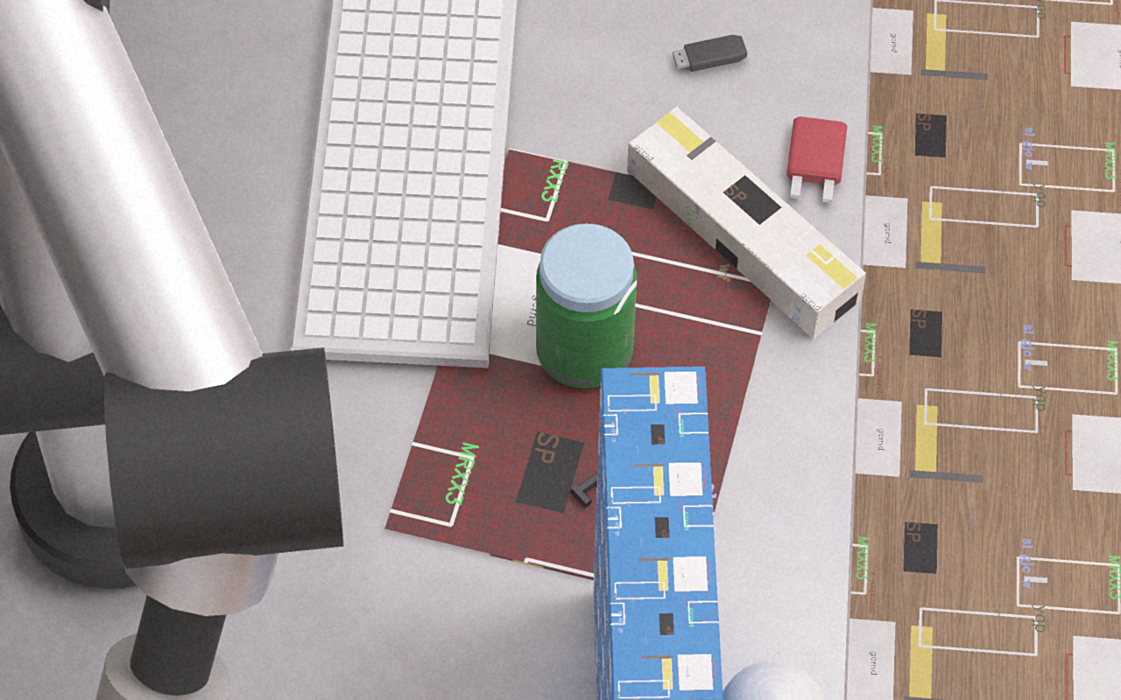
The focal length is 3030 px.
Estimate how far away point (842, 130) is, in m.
2.078
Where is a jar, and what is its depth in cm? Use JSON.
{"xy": [585, 304], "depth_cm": 189.3}
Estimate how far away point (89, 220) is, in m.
1.468
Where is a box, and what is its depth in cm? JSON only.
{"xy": [746, 222], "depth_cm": 201.1}
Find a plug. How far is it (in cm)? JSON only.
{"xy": [710, 52], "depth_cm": 211.5}
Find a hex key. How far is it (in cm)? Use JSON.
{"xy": [583, 490], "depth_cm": 193.9}
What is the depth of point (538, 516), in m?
1.936
